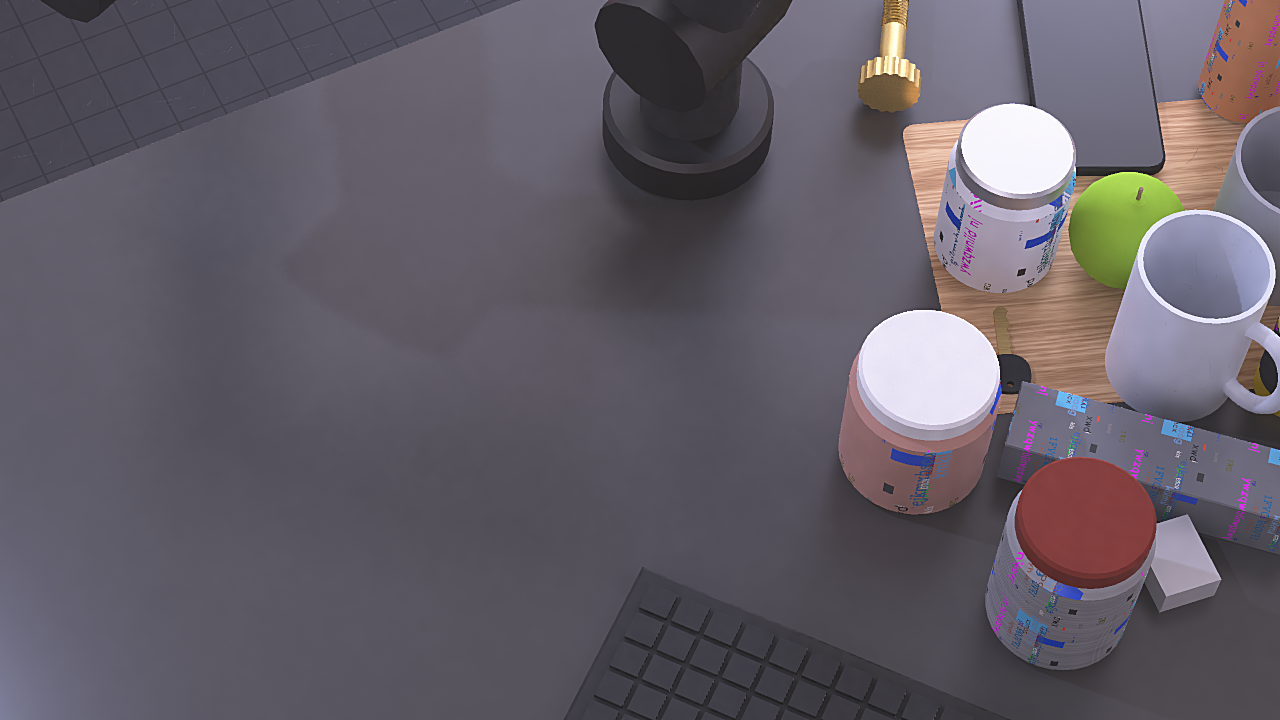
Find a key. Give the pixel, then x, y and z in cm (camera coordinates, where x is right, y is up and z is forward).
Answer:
(1008, 360), at (21.4, 0.0, 148.9)

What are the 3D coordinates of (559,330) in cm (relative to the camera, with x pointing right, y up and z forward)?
(-4.7, 1.7, 149.9)

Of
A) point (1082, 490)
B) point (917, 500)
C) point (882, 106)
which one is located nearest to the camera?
point (1082, 490)

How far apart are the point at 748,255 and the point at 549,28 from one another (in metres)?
0.211

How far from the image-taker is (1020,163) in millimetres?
1447

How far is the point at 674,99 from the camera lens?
1473mm

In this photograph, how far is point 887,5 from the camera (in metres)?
1.604

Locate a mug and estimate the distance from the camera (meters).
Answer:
[1180,346], 1.409 meters

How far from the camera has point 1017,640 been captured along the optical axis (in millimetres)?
1374

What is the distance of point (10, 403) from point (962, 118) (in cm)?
59.8

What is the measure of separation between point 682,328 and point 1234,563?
34.1 cm

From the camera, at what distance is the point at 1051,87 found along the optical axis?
1.591 m

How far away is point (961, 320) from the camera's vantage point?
139.5 centimetres

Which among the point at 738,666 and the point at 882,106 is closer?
the point at 738,666

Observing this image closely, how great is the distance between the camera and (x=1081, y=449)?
4.660 ft

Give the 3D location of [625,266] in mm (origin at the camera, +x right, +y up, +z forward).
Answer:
(-9, 55, 1524)

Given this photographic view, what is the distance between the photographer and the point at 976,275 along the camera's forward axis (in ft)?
4.925

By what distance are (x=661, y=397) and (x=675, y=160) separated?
0.485 feet

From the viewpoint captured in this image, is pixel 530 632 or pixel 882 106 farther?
pixel 882 106
